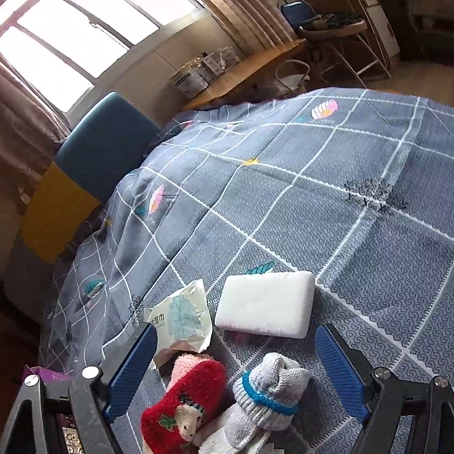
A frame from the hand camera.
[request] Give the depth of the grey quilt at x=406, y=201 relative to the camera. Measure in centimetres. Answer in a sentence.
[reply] The distance between the lens and the grey quilt at x=406, y=201 is 17.6 centimetres.
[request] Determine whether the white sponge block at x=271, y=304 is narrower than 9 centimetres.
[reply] yes
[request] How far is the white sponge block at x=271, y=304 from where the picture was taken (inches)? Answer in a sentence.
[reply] The distance between the lens and the white sponge block at x=271, y=304 is 7.8 inches.
